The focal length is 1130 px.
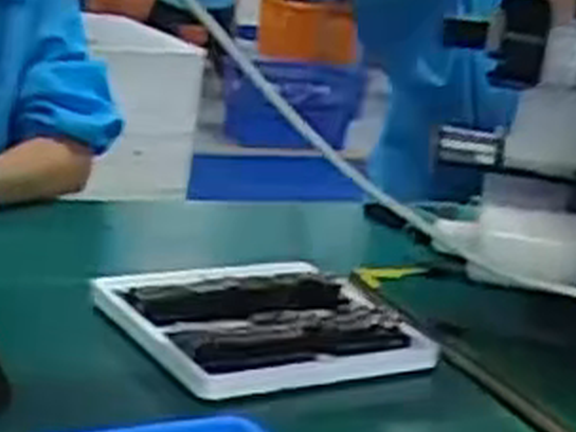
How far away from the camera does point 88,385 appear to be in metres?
0.810

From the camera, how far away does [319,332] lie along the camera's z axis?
91.9 cm

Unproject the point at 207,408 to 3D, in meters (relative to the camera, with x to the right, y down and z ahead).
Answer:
(-0.058, 0.140, 0.817)

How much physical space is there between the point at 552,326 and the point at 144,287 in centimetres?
36.2

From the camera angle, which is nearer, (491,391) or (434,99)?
(491,391)

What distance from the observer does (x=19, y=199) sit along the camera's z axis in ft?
4.192

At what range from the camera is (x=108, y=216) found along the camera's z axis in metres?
1.239

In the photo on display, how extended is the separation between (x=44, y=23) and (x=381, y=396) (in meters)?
0.663

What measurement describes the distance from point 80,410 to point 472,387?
31.4 centimetres

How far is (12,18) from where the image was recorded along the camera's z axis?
4.237ft

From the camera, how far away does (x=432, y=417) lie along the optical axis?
87.1cm

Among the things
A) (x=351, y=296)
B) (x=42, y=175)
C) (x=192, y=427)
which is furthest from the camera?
(x=42, y=175)

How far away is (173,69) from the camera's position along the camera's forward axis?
2354mm

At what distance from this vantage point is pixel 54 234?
43.72 inches

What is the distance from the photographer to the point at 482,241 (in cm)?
102.7

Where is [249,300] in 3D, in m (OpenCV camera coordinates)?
(-0.033, 0.072, 0.964)

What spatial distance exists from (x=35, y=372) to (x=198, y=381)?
11.8 centimetres

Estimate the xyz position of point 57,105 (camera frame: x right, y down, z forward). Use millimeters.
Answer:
(-272, -131, 1321)

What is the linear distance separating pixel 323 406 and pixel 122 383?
0.154 metres

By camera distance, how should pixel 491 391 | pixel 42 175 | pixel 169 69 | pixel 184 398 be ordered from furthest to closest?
pixel 169 69
pixel 42 175
pixel 491 391
pixel 184 398

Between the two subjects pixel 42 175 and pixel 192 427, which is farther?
pixel 42 175

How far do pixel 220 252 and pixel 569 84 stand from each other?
0.496 m

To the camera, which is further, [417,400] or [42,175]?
[42,175]
